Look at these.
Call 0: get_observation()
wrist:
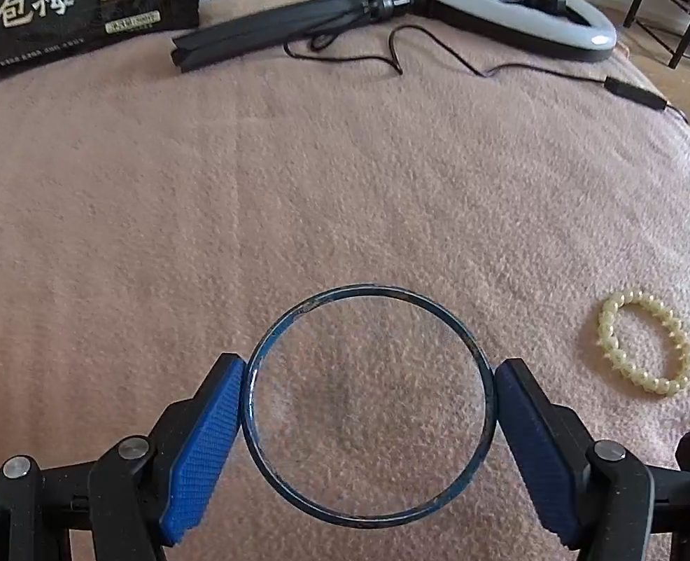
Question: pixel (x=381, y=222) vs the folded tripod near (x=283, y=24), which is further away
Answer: the folded tripod near (x=283, y=24)

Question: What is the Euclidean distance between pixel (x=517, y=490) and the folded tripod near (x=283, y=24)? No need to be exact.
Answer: 32 cm

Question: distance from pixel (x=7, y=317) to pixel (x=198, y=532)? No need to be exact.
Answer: 13 cm

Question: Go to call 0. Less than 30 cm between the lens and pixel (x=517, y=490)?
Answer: yes

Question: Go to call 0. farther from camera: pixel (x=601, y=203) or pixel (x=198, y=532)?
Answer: pixel (x=601, y=203)

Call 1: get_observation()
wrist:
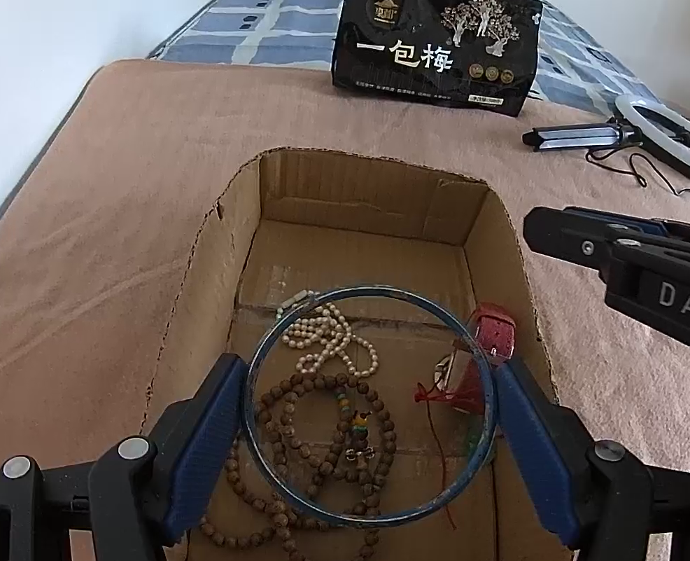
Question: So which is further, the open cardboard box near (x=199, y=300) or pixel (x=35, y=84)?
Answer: pixel (x=35, y=84)

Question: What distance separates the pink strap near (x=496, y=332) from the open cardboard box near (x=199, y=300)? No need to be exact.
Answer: 15 cm

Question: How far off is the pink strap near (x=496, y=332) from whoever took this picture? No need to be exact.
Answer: 20 cm

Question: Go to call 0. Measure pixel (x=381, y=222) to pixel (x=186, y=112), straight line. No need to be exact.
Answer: 14 cm

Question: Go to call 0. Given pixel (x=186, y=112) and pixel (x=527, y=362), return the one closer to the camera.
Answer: pixel (x=527, y=362)

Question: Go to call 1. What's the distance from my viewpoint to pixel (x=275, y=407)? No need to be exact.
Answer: 22 cm

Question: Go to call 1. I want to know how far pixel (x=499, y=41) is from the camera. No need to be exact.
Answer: 42 cm

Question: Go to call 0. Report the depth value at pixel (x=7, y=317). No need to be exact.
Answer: 16 cm

